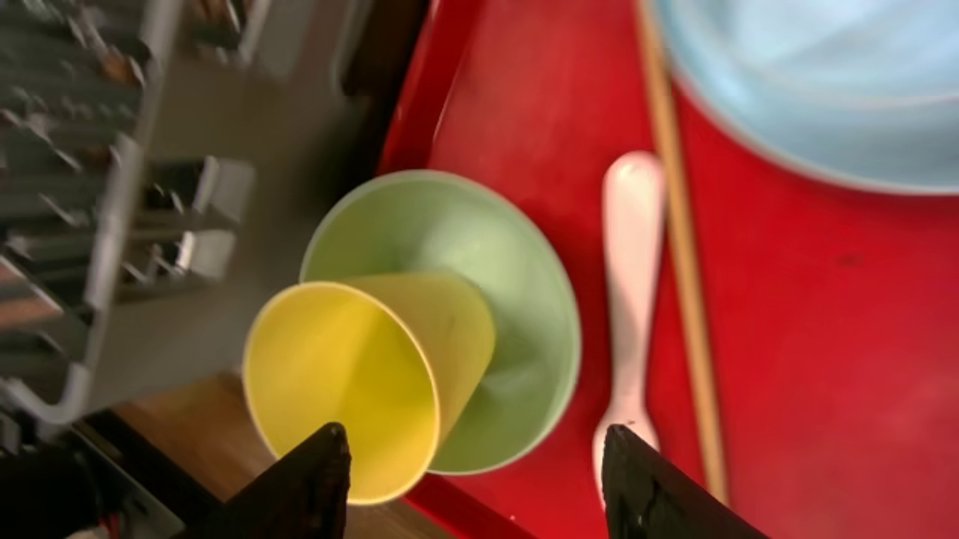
Input: Depth to the pale blue bowl at 827,87, please. Give it in mm.
Output: 161mm
Input: Figure out if the end effector must move up or down in its own image frame to point at the pale blue bowl at 827,87.
Output: up
Input: Find the left/right offset of the pale blue bowl at 827,87 relative to the tips of the gripper. Give it in mm.
Output: right by 118mm
